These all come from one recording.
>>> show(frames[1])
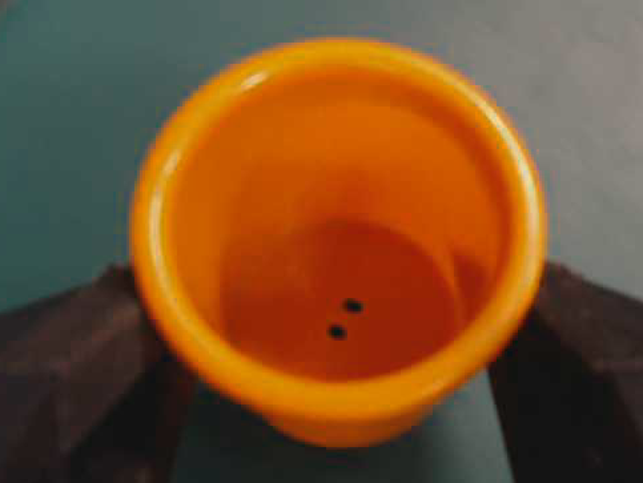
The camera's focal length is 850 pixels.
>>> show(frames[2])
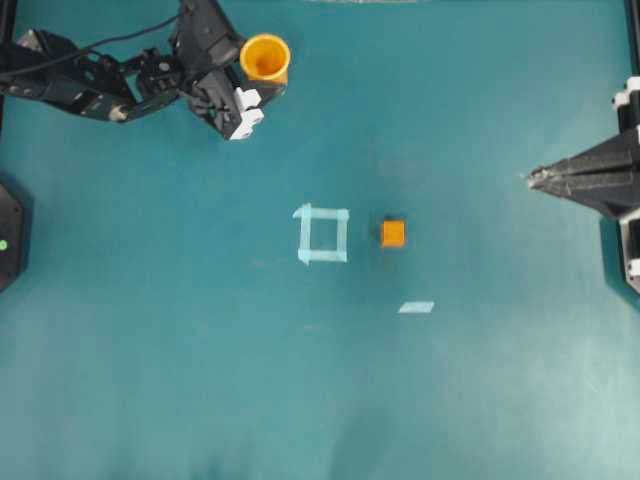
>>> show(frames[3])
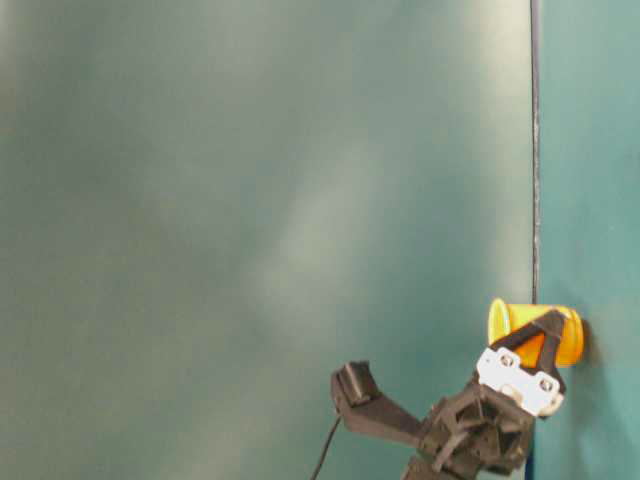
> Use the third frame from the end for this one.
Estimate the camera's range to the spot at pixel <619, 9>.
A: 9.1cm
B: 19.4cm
B
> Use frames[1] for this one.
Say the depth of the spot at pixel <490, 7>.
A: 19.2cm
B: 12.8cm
A
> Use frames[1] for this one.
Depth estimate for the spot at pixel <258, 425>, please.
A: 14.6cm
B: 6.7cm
A
